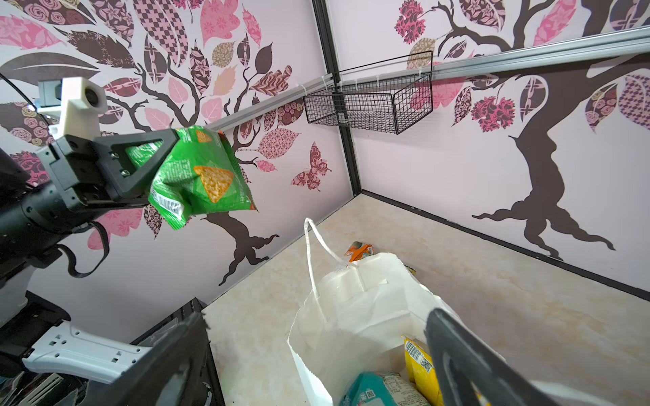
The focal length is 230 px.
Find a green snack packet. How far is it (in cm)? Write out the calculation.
Pixel: (200, 176)
Edges: (182, 128), (204, 213)
Size in the image = sqrt((204 - 182)^2 + (213 - 128)^2) = 88 px
Physical size ≈ 9.6 cm
Depth = focal length * physical size / size in the image = 230 * 9.6 / 88 = 25.1 cm
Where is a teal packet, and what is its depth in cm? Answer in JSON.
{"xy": [380, 390], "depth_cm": 35.8}
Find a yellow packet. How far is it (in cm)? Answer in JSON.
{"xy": [418, 365], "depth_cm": 35.4}
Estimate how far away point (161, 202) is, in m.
0.226
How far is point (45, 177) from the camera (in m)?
0.237
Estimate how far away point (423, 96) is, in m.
0.621
